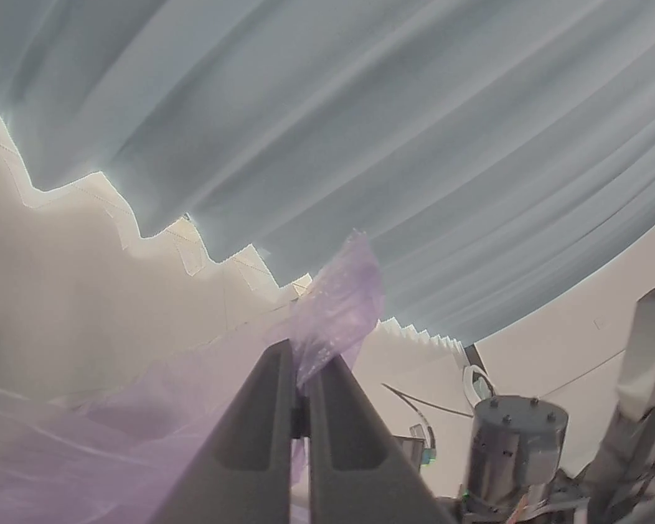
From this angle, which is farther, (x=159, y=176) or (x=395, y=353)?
(x=395, y=353)

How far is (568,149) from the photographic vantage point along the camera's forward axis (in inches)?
26.90

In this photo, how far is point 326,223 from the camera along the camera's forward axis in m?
0.714

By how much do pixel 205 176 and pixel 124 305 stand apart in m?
0.251

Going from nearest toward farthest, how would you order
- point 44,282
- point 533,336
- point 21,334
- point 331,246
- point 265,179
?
point 21,334 → point 44,282 → point 265,179 → point 331,246 → point 533,336

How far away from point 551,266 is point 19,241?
5.916 feet

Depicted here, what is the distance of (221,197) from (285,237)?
20.0 cm

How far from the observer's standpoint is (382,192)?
66.5 centimetres

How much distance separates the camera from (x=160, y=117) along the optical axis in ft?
1.370

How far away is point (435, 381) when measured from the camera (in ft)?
4.968

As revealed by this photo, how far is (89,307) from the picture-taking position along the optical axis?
16.42 inches

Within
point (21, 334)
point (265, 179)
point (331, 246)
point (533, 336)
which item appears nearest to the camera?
point (21, 334)

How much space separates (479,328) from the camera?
194.8 centimetres

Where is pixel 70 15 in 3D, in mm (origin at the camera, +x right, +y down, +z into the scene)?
(-312, -281, 238)

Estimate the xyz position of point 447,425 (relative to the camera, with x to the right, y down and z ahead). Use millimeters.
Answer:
(533, 743, 1398)

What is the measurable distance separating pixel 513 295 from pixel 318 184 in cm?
144.1

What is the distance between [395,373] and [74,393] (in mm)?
1062

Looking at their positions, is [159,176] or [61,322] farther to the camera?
[159,176]

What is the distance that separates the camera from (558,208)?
3.071ft

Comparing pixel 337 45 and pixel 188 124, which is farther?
pixel 188 124

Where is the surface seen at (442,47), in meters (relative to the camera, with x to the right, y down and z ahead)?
(0.187, -0.314, 0.410)

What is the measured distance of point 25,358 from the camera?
310 millimetres

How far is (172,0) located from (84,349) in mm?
461
